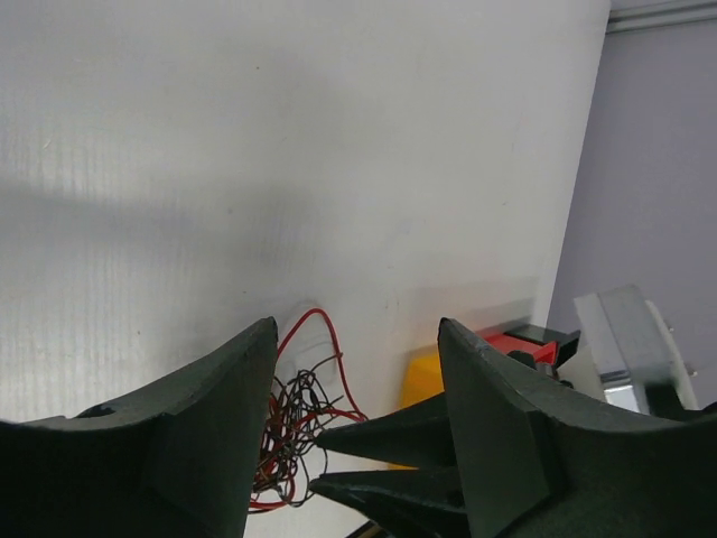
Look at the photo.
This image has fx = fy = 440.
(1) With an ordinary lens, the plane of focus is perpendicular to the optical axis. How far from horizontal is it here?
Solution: 51 degrees
